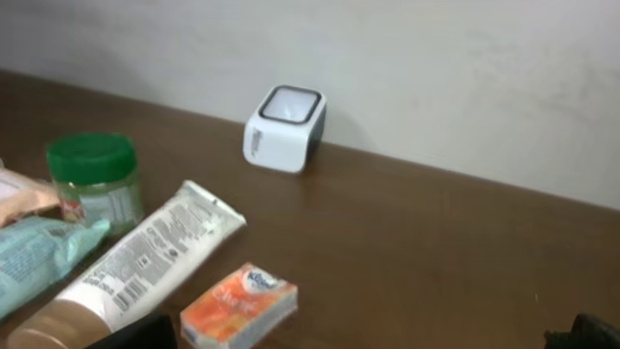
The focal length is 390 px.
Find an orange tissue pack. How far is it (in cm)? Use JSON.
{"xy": [246, 303], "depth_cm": 28.9}
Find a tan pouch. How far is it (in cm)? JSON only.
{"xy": [22, 195], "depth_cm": 37.2}
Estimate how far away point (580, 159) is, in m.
0.565
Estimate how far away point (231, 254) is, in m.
0.376
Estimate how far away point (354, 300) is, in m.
0.343
